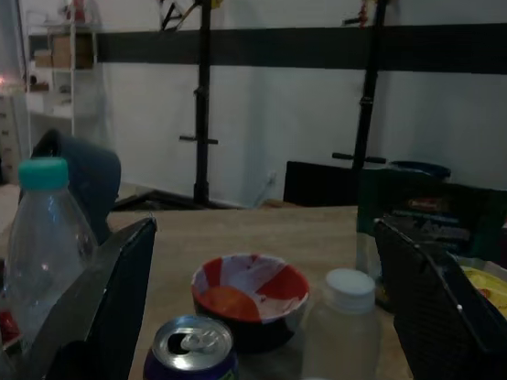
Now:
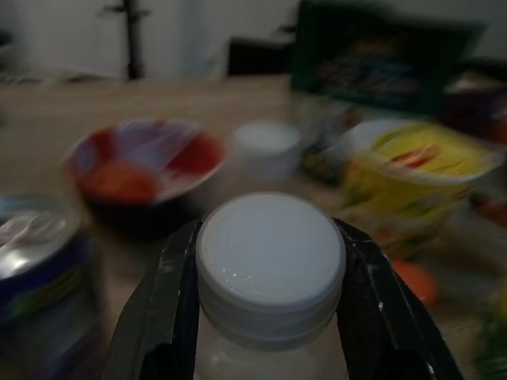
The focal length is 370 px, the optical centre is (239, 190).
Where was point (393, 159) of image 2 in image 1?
hidden
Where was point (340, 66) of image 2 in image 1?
[399, 217]
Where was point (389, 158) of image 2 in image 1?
hidden
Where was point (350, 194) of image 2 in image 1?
hidden
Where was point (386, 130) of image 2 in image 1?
hidden
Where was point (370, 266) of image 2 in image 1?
on the gripper
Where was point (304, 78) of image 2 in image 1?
[369, 224]
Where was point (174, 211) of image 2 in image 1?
[273, 332]
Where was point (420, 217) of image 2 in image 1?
hidden
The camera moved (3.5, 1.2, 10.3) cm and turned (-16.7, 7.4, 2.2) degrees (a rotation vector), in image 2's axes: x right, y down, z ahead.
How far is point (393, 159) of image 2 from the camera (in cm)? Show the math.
Match in image 1: hidden, so can't triangulate
Depth ≈ 29.6 cm
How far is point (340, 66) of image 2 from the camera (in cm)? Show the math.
Match in image 1: (399, 217)
Lens distortion: small
Without the rotation = (399, 217) rotated by (16.7, -7.4, -2.2) degrees = (347, 104)
Disparity in y = 104 − 66 = 38 px
Pixels from centre = 104 − 190 = -86 px
Depth = (focal length × move down − pixels from centre × move ahead) / disparity = (370 × 1.2 − (-86) × 10.3) / 38 = (444 − (-885.8)) / 38 = 1329.8 / 38 = 35.0 cm
